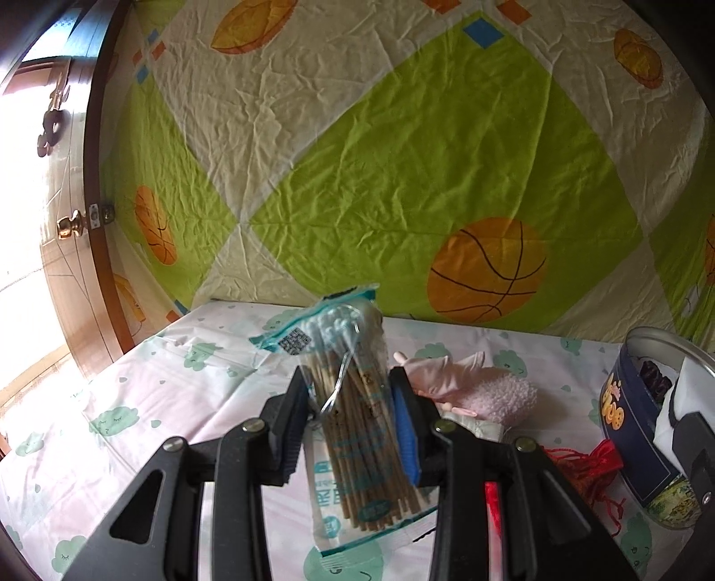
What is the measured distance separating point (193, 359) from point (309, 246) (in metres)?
0.204

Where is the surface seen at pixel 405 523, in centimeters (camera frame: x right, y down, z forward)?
(2.4, 9.3, 8.8)

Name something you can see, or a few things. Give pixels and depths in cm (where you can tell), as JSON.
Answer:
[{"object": "patterned tablecloth", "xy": [134, 402], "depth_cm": 21.3}, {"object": "wooden door", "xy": [58, 224]}]

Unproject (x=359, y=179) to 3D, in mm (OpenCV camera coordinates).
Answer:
(10, -138, 276)

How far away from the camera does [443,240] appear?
0.283 metres

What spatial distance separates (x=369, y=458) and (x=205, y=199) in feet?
1.297

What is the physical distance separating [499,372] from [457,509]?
0.203m

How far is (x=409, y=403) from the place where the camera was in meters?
0.092

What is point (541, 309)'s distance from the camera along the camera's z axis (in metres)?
0.302

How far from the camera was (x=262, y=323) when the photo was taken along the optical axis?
1.247 ft

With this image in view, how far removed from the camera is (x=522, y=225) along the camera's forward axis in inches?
9.70

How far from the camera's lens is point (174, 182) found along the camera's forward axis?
1.128 ft

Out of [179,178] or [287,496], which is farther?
[179,178]

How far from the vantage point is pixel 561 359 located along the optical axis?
0.878 ft

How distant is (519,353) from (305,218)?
31.3 cm

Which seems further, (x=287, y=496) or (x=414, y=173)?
(x=414, y=173)

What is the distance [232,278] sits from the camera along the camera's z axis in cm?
41.1

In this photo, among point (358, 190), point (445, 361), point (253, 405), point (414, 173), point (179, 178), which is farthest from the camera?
point (179, 178)
